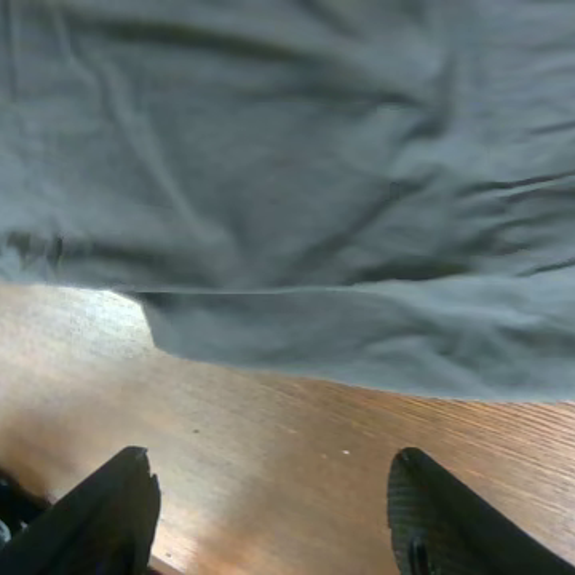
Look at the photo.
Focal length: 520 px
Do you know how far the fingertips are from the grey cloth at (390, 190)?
4.5 inches

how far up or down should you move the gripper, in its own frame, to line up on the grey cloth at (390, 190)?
1.1 inches up

